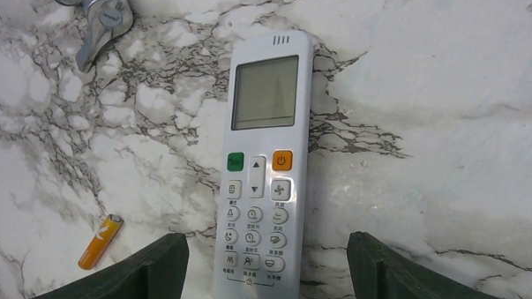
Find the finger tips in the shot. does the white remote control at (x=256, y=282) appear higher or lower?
Lower
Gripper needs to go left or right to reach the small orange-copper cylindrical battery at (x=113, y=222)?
Left
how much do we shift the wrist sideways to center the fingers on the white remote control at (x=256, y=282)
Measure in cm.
Left 0.6 centimetres
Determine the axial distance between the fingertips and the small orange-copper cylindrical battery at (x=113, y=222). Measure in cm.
5.3 centimetres
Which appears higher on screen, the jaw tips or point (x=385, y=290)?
The jaw tips
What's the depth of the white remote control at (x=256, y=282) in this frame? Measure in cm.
16.6 centimetres
